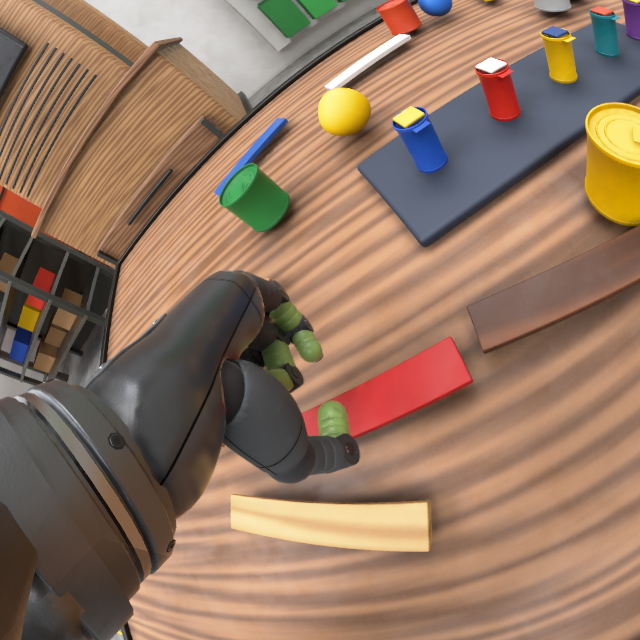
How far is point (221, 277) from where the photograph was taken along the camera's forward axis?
0.128 metres

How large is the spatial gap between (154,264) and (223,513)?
0.483 meters

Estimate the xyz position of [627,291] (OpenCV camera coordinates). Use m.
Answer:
(0.187, -0.017, 0.132)

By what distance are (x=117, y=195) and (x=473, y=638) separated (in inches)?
74.81

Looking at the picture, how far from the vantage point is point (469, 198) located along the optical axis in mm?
209

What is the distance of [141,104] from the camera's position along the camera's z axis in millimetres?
1069

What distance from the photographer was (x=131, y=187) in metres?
1.367

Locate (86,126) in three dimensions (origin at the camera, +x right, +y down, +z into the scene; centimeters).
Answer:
(-108.5, -89.9, 102.6)

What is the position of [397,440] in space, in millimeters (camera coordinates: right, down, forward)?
(50, 77, 193)

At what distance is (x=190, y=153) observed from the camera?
4.344 ft

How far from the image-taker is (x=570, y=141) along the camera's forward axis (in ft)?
0.567

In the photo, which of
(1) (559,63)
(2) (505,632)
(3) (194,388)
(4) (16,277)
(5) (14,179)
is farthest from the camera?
(4) (16,277)

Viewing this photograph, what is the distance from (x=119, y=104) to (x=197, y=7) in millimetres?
3003

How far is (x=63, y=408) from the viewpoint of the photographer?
0.171ft

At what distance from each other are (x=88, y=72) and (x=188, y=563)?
169.2cm

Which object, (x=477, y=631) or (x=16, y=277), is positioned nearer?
(x=477, y=631)

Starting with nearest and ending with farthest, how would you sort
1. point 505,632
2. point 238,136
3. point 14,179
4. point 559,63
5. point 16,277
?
1. point 505,632
2. point 559,63
3. point 238,136
4. point 14,179
5. point 16,277

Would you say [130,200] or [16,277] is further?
[16,277]

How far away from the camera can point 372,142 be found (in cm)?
31.5

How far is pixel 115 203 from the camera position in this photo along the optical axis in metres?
1.394

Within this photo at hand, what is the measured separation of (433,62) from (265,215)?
1.021ft

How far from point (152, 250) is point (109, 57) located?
1142 mm

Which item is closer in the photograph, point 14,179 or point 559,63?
point 559,63
